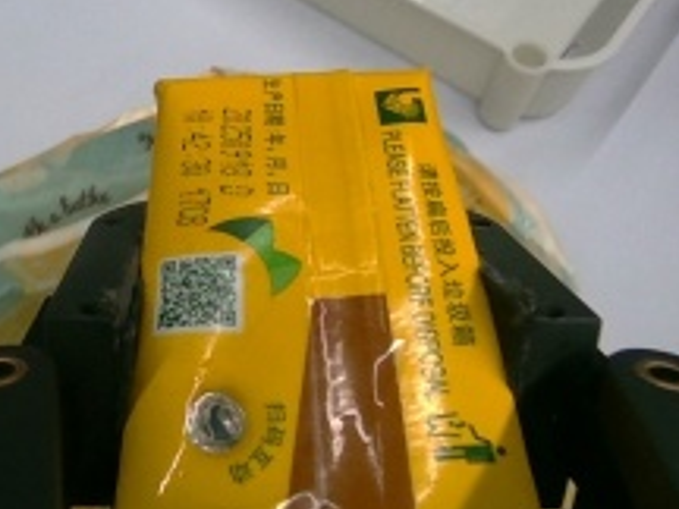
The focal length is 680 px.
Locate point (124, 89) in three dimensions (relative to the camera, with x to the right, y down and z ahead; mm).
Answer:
(-90, -69, 273)

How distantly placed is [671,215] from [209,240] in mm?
237

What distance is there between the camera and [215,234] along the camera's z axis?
0.279ft

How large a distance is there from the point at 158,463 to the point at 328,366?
0.021 metres

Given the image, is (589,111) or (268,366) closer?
(268,366)

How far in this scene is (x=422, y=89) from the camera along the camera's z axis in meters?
0.107

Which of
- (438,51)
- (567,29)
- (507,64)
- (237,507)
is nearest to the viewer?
(237,507)

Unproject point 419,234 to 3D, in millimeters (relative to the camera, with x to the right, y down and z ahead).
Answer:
(10, -3, 90)

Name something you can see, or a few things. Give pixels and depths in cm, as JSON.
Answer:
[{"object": "yellow juice box", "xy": [319, 340], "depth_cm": 8.0}]

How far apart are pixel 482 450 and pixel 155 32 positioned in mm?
262

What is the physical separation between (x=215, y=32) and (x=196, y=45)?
11 millimetres

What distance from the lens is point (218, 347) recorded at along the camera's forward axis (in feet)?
0.254

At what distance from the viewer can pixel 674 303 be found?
259 millimetres

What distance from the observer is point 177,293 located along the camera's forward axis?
8.0cm

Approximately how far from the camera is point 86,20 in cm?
28.8

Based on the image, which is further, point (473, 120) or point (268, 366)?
point (473, 120)

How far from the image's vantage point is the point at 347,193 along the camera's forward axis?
3.60 inches

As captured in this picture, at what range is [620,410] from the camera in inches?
2.85
